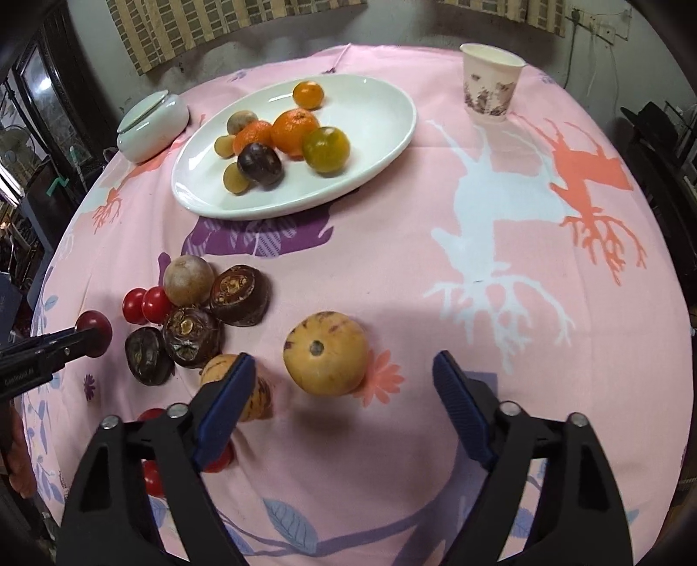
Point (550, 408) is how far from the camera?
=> It's roughly 0.117 m from the lens.
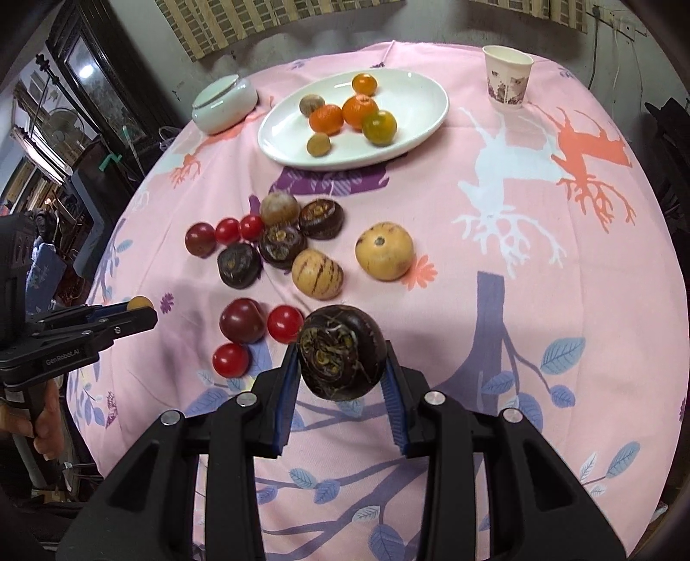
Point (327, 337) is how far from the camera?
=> It's roughly 0.101 m from the lens.
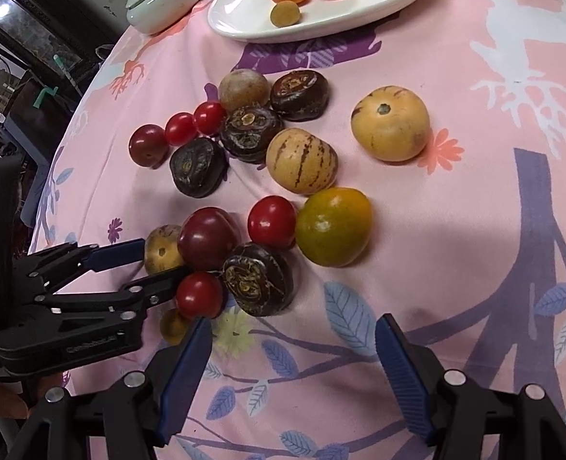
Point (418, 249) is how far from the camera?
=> It's roughly 0.146 m from the lens.
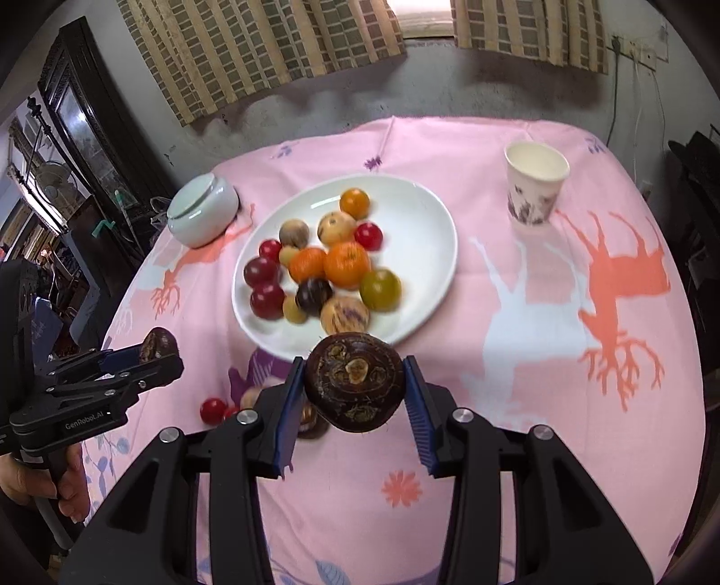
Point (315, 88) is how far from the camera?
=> It's roughly 0.769 m from the lens.
